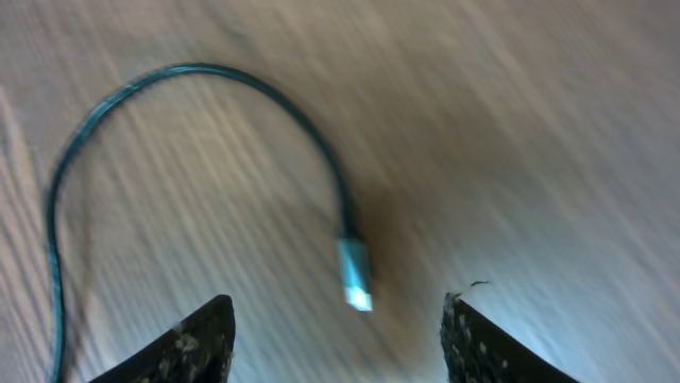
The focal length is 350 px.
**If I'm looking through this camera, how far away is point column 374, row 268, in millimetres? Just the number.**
147

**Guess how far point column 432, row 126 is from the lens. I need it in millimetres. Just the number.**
151

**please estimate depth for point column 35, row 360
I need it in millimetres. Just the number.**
160

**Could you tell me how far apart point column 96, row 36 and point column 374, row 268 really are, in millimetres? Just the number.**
181

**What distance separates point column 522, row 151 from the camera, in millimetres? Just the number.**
146

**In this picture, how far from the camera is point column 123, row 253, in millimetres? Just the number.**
161

